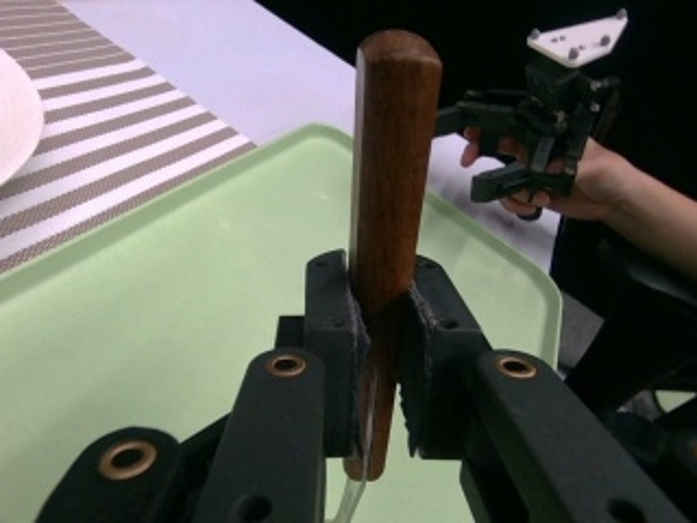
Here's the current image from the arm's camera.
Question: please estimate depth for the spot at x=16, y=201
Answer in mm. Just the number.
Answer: 244

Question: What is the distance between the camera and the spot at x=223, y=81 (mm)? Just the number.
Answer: 440

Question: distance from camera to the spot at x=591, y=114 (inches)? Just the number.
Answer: 14.8

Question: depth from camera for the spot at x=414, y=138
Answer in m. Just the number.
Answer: 0.075

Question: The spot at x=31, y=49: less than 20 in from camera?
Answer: Yep.

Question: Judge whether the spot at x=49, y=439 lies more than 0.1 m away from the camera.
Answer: Yep.

